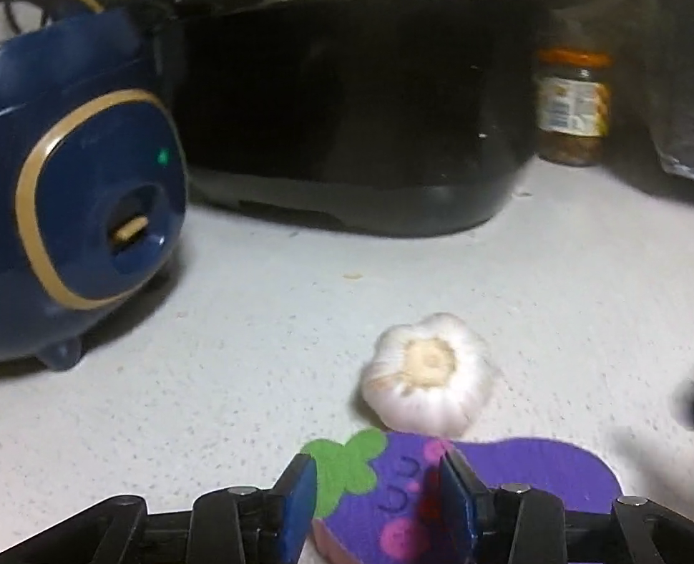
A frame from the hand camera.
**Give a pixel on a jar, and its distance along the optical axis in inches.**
[574, 105], 18.0 in

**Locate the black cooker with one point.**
[359, 109]

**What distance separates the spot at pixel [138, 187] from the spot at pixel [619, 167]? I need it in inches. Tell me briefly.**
About 17.8 in apart.

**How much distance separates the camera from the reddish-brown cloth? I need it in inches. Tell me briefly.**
This photo doesn't show any reddish-brown cloth.

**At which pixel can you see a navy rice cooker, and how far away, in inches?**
[16, 173], 8.1 in

